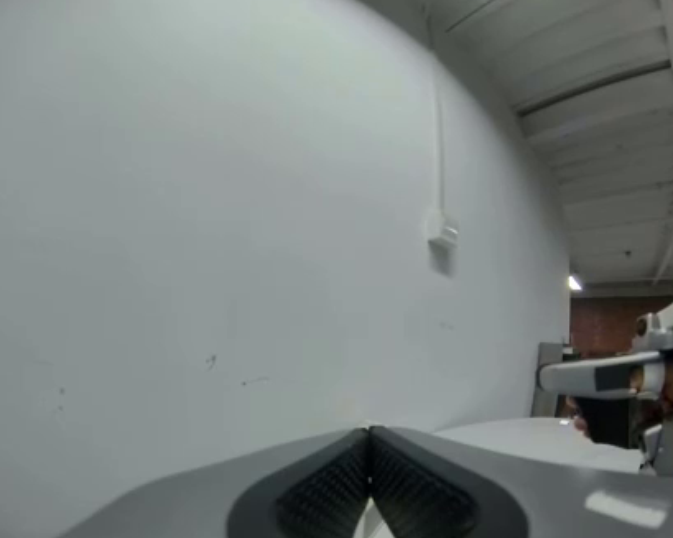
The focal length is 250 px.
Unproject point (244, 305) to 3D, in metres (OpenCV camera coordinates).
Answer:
(-0.149, 0.056, 0.389)

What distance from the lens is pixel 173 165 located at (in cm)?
36.4

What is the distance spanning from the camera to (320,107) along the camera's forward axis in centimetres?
52.2

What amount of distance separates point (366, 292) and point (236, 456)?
395 millimetres

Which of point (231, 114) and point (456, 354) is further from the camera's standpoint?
point (456, 354)

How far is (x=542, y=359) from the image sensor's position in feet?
3.219

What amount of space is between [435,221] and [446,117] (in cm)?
46.3

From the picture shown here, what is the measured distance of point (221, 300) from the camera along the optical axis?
373 mm

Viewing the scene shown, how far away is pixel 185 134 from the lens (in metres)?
0.379

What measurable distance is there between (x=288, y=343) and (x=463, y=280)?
1.811ft

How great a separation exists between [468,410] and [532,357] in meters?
0.631

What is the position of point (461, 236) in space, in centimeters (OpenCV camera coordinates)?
(38.2, -11.1, 71.8)

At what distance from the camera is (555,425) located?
0.540 meters

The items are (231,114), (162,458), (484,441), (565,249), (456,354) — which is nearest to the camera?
(162,458)

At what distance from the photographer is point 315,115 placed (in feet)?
1.681

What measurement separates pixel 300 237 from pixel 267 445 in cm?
37.6

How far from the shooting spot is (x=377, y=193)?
1.857ft

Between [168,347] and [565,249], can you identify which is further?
[565,249]

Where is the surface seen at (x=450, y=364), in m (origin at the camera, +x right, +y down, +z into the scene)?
(0.321, 0.264, 0.621)

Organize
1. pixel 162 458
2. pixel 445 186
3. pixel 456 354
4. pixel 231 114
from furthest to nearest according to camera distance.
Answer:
pixel 445 186, pixel 456 354, pixel 231 114, pixel 162 458

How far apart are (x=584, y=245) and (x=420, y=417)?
361.2 cm

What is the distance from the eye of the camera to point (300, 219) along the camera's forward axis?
461 millimetres
